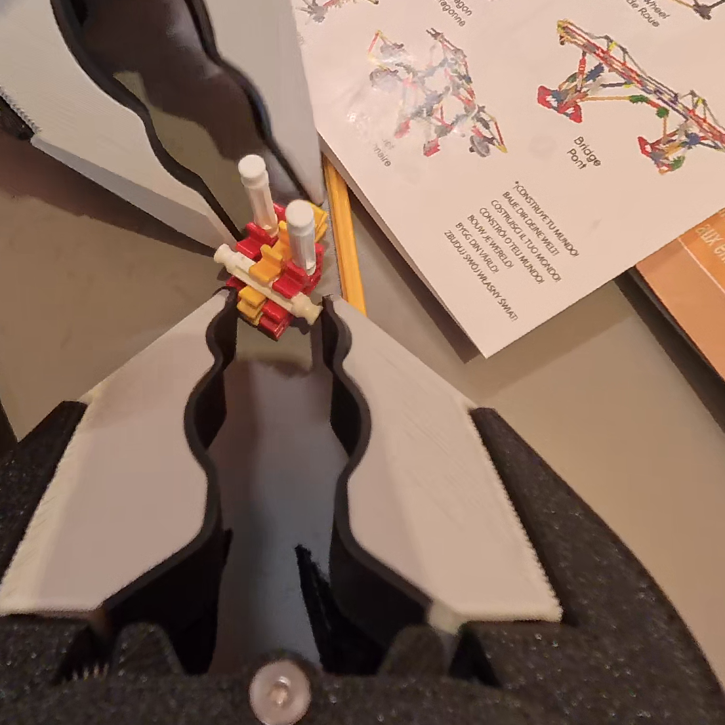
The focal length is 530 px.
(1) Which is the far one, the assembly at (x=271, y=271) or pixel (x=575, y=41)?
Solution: pixel (x=575, y=41)
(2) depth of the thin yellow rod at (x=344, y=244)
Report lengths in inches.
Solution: 6.2 inches
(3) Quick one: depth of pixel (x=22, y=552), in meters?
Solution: 0.063 meters
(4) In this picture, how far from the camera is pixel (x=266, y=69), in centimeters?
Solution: 12.5 centimeters
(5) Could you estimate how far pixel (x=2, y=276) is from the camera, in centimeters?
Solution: 15.6 centimeters
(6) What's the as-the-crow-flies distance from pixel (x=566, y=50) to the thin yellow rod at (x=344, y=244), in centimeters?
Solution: 8.3 centimeters
